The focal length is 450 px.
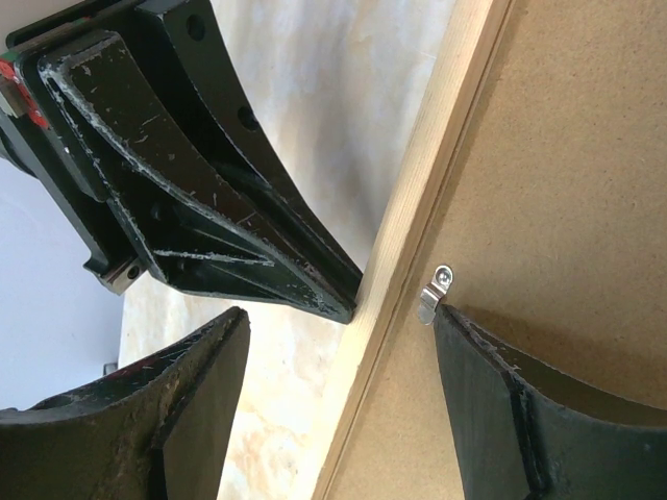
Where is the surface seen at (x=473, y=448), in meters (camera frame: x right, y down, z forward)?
(0.034, 0.048, 0.106)

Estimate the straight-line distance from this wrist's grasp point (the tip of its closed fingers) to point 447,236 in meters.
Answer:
0.047

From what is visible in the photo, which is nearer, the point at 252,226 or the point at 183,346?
the point at 183,346

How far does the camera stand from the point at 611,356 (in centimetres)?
11.4

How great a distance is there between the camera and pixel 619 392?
112mm

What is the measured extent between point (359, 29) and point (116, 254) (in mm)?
140

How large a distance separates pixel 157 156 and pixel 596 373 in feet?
0.457

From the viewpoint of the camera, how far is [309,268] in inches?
6.41

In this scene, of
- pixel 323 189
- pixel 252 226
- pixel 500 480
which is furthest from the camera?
pixel 323 189

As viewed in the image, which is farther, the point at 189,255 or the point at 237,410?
the point at 237,410

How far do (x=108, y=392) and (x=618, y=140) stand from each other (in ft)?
0.429

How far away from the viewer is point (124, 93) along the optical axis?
0.130m

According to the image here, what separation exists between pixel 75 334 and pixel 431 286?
607 mm

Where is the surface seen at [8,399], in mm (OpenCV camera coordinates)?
(-431, 199, 611)

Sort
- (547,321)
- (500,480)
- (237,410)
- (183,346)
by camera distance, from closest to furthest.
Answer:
(500,480) < (183,346) < (547,321) < (237,410)

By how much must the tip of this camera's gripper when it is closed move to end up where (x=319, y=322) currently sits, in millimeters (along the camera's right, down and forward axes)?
(-10, 15, 78)

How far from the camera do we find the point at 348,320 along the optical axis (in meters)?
0.175

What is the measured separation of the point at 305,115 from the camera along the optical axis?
0.775 ft

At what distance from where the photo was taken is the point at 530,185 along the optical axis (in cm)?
13.4

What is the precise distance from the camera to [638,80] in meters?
0.110

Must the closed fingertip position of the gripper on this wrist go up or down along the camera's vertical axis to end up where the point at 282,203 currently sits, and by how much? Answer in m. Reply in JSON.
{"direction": "up", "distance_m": 0.038}

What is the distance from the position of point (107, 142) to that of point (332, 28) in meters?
0.131

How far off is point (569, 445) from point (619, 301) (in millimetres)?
70

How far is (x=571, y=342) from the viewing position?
123mm

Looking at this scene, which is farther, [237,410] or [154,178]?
[237,410]

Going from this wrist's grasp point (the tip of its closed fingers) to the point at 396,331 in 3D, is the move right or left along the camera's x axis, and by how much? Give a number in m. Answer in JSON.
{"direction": "right", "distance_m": 0.021}

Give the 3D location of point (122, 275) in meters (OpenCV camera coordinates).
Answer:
(-0.083, 0.010, 0.181)
